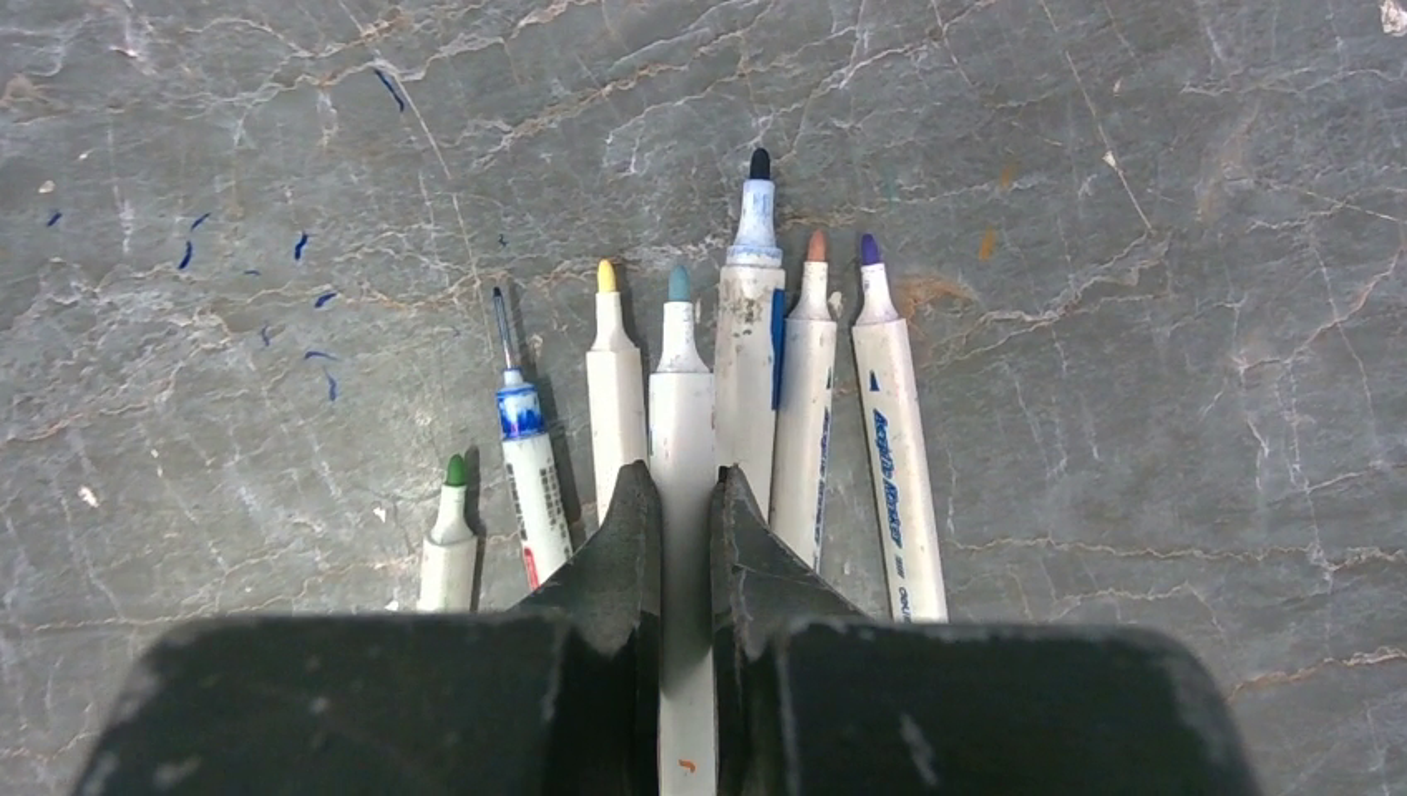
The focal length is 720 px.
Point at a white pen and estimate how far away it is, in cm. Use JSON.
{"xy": [881, 332], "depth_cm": 16.5}
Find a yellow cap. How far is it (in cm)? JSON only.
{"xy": [603, 266], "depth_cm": 16.8}
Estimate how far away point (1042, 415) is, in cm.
17.5
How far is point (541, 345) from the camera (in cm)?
17.3
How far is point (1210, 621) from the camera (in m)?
0.181
